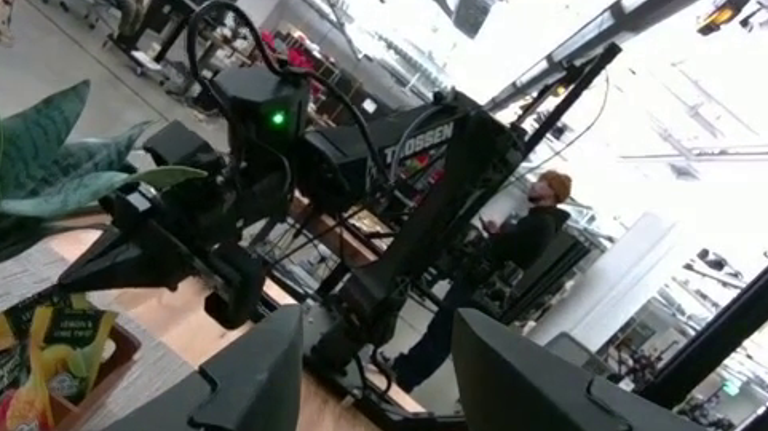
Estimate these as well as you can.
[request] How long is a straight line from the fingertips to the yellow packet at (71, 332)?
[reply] ~33.0 cm
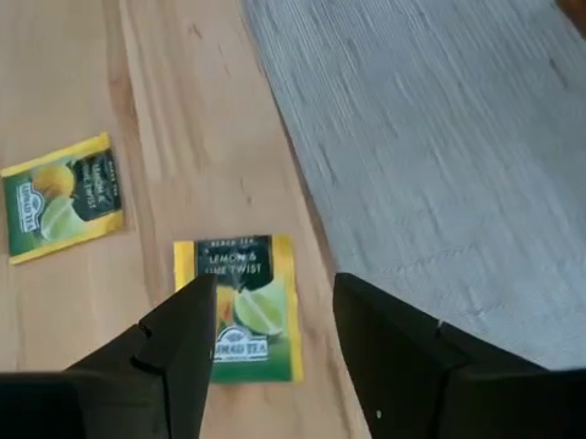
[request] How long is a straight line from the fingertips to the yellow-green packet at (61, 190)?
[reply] ~18.6 cm
